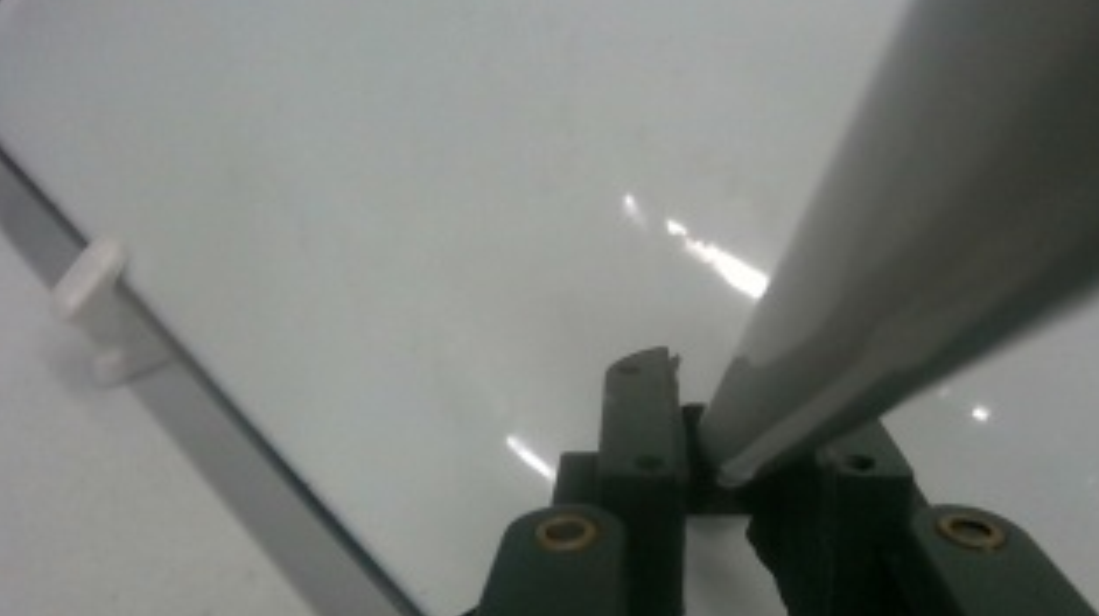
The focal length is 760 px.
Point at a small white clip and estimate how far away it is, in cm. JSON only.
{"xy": [89, 306], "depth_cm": 18.3}
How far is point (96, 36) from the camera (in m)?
0.212
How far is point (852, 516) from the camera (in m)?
0.077
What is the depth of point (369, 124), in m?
0.167
